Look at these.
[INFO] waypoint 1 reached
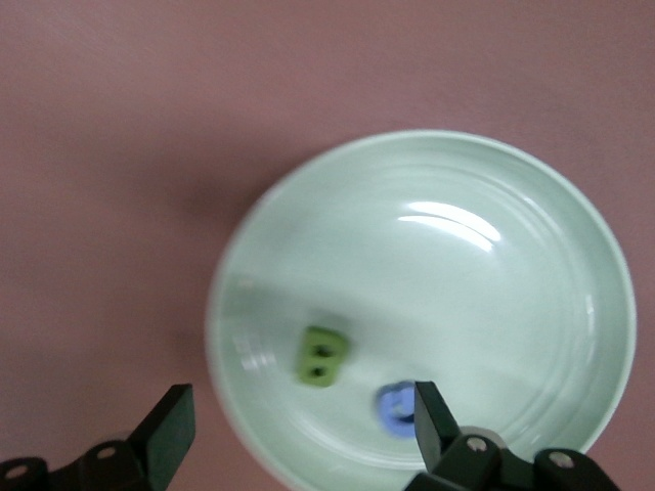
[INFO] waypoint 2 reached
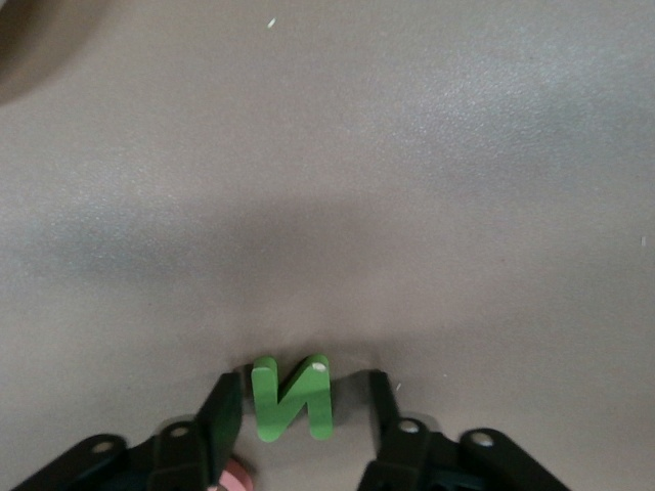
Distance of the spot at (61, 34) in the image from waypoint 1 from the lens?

Roughly 18.9 centimetres from the viewpoint.

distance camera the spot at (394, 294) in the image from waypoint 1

The depth is 19.9 centimetres.

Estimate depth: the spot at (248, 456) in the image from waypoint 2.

It's about 16.3 centimetres away.

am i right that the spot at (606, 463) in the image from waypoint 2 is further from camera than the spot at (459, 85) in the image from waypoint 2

yes

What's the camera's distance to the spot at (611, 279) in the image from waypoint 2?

Close to 14.7 centimetres.

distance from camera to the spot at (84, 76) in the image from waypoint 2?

Roughly 13.9 centimetres from the viewpoint.

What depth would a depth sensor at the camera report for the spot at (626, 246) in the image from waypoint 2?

Estimated at 14.4 centimetres.

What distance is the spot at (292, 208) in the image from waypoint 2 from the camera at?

Roughly 14.5 centimetres.

